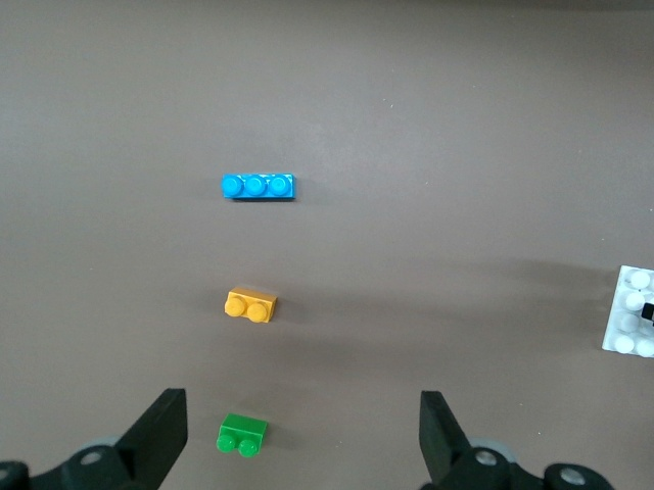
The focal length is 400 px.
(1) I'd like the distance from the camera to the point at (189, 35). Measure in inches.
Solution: 21.8 inches
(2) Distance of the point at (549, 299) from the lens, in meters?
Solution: 0.579 meters
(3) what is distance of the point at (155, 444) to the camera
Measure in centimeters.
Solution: 12.4 centimeters
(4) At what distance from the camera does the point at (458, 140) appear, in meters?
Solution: 0.560 meters
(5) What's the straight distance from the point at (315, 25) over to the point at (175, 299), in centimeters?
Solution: 44.4 centimeters
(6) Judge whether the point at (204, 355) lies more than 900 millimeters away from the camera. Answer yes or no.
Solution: No
